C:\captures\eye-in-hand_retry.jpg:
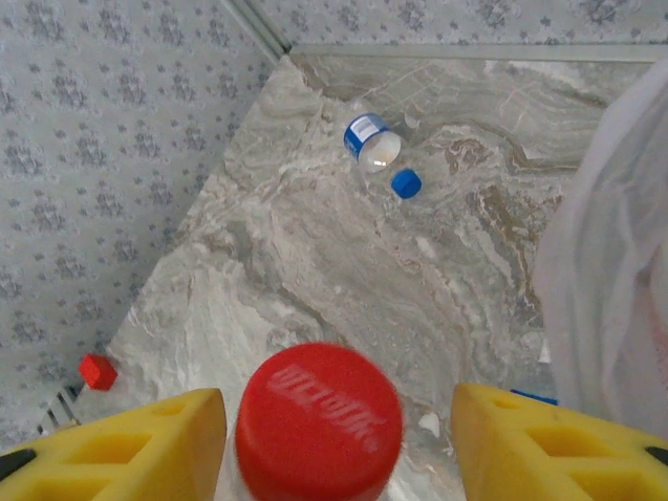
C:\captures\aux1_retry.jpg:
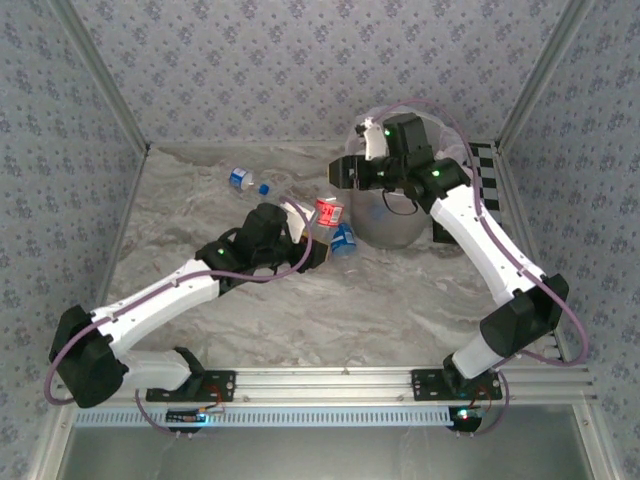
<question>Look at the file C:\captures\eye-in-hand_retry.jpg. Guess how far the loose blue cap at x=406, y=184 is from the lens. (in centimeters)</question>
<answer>44.8 cm</answer>
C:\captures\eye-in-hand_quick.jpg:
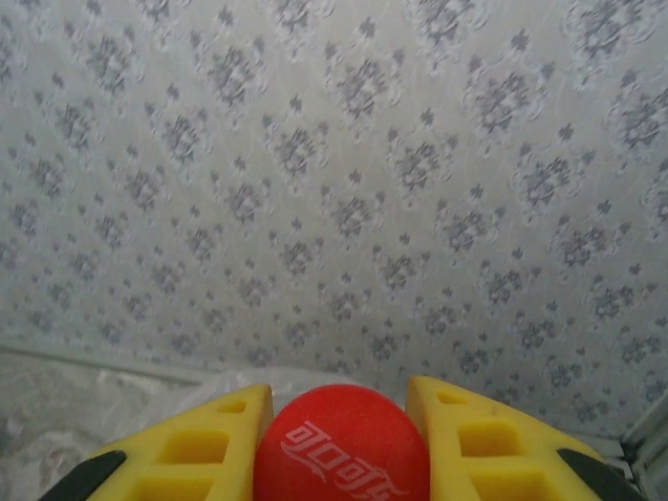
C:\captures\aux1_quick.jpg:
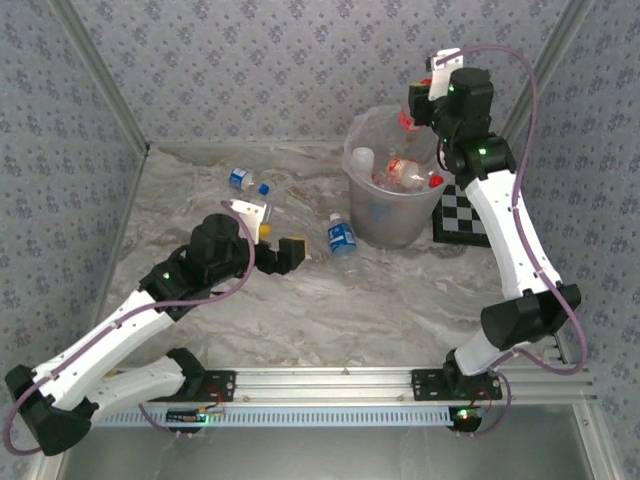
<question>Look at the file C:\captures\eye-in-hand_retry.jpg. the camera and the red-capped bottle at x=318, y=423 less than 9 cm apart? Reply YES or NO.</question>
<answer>YES</answer>
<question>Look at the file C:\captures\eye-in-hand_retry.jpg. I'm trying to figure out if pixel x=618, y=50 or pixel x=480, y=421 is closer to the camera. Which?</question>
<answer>Pixel x=480, y=421</answer>
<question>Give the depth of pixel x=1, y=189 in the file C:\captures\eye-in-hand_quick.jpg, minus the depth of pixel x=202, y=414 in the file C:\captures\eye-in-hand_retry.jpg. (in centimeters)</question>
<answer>40.0 cm</answer>
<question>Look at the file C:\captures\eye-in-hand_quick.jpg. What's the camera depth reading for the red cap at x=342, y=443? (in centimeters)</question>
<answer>6.8 cm</answer>
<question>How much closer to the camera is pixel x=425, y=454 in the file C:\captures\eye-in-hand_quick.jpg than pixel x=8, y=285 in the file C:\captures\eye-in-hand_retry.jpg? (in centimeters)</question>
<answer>52.4 cm</answer>
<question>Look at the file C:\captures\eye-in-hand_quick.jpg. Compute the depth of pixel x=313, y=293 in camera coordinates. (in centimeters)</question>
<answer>50.0 cm</answer>
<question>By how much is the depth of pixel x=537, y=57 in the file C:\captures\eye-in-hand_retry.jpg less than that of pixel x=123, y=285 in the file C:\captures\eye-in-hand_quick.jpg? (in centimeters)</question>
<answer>7.4 cm</answer>
